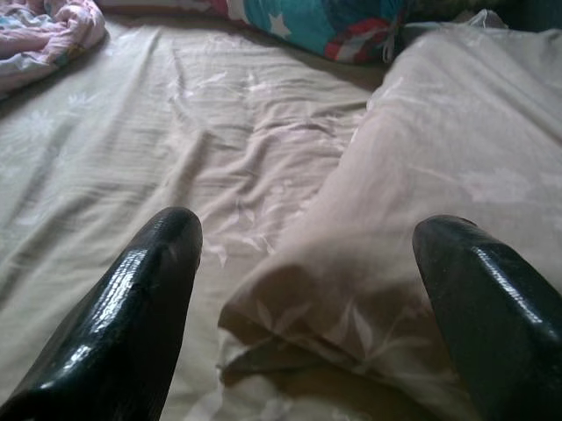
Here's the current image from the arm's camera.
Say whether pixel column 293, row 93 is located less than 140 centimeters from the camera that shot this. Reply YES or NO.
YES

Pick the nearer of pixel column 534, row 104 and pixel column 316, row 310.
pixel column 316, row 310

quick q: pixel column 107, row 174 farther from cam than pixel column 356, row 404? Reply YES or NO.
YES

